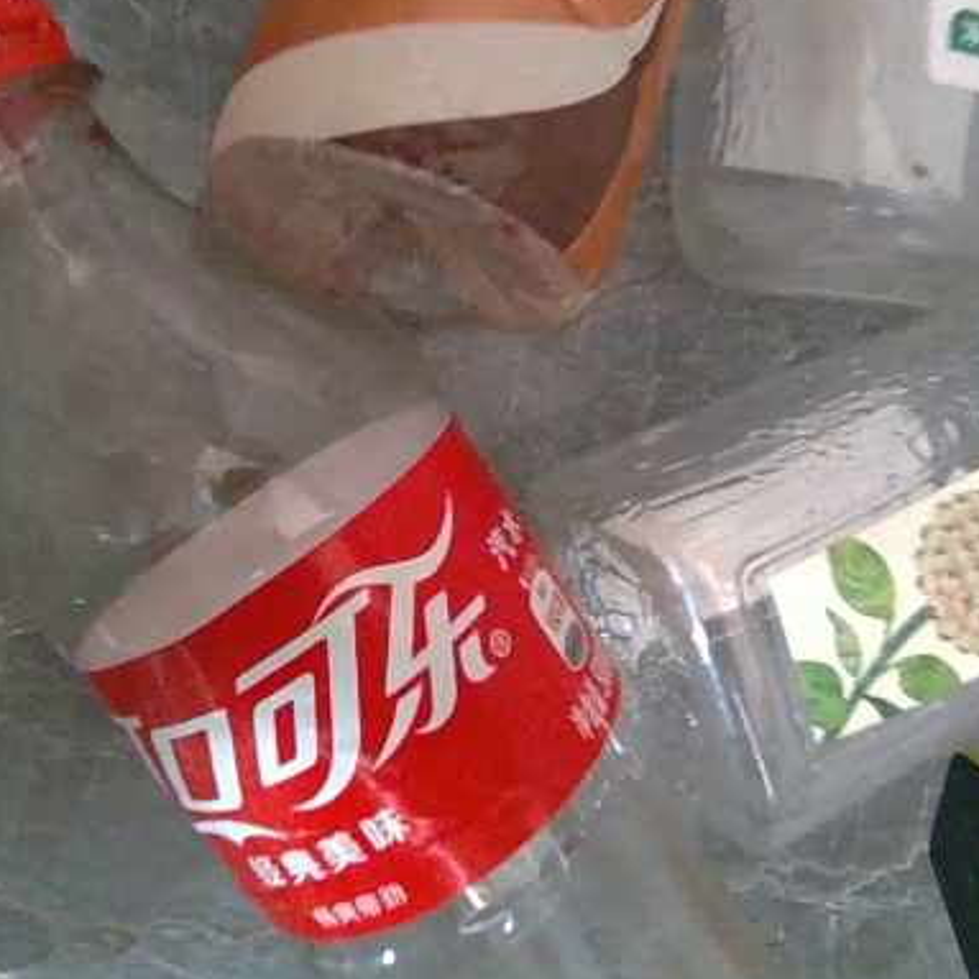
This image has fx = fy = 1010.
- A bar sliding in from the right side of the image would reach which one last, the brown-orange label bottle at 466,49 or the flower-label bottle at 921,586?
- The brown-orange label bottle.
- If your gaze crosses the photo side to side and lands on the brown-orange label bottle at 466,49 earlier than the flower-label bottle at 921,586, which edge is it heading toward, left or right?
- Right.
